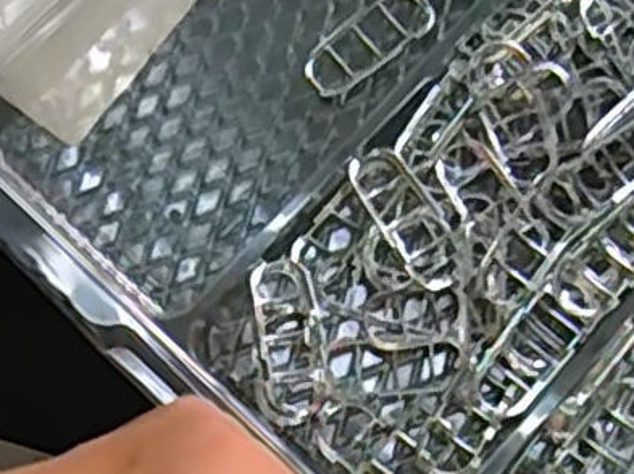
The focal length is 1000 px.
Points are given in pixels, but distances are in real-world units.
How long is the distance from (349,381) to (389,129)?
88mm

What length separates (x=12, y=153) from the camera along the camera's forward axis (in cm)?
35.7

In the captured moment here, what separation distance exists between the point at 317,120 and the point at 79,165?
8.7cm

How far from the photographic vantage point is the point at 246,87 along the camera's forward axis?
1.187ft

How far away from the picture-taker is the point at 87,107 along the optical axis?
1.197 ft

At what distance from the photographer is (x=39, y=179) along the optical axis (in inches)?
14.18

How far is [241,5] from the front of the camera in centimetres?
36.5

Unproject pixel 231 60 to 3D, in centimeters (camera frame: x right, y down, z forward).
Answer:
(-3.1, -6.5, 36.3)

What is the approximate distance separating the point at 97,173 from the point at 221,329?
0.072m

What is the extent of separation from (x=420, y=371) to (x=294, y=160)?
87 mm

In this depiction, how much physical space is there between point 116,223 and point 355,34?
0.110 m

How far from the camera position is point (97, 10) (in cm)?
36.0

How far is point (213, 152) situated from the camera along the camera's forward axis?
35.9 cm

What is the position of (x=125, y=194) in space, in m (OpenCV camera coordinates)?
(-0.069, -0.015, 0.357)

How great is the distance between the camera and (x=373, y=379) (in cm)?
34.5

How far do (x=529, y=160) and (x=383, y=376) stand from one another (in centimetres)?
9.1

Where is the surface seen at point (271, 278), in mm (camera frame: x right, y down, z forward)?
(-16, 14, 346)

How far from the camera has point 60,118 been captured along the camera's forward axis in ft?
1.197
